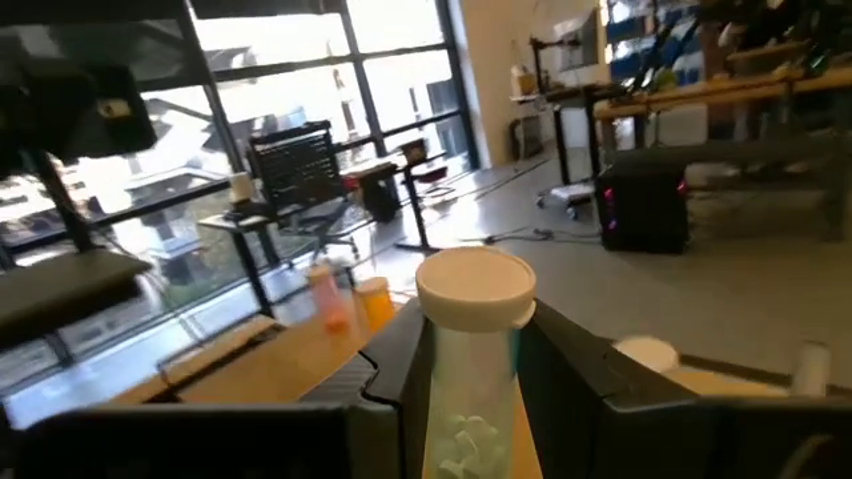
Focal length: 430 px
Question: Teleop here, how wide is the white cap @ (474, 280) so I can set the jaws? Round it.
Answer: approximately 2 centimetres

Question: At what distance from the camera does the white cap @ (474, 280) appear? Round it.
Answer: approximately 9 centimetres

